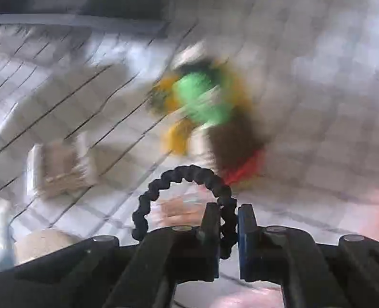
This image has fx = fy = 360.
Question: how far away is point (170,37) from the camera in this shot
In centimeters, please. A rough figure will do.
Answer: 49 cm

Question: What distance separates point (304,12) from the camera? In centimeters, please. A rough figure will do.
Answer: 40 cm

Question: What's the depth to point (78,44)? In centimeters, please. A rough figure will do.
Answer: 58 cm

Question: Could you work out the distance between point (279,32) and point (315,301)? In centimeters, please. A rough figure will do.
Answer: 40 cm

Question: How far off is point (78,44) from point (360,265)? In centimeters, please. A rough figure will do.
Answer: 60 cm

